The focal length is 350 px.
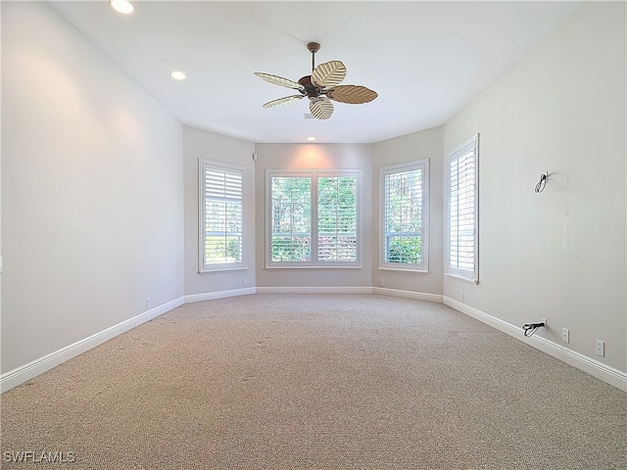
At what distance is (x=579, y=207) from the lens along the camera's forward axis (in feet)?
9.62

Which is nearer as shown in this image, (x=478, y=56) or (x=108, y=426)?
(x=108, y=426)

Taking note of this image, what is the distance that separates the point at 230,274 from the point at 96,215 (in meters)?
3.17

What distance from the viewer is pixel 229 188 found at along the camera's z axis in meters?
6.47

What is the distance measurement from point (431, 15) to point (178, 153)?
423 cm

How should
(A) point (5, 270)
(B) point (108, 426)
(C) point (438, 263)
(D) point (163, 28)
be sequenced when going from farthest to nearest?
(C) point (438, 263) > (D) point (163, 28) > (A) point (5, 270) > (B) point (108, 426)

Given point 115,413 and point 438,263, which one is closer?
point 115,413

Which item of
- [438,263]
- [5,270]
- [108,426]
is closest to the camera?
[108,426]

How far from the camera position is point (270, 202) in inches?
271

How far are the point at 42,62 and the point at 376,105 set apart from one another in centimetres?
377

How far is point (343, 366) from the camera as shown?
296 centimetres

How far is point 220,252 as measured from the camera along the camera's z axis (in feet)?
20.7

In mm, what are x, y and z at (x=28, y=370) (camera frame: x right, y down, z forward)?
(-2195, 1047, 2680)

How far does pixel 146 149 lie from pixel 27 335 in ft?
8.89

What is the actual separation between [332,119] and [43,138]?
3857mm

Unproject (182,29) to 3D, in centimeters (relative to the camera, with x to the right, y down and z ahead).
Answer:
(-119, -186, 315)

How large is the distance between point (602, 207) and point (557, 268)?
710 millimetres

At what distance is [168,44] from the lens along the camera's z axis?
3377 millimetres

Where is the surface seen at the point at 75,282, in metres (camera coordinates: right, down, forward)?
(-2.21, 0.44, 3.23)

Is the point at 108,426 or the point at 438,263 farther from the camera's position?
the point at 438,263

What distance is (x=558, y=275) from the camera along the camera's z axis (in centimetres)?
317

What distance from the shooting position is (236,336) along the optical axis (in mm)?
3895

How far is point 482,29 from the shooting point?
314 cm
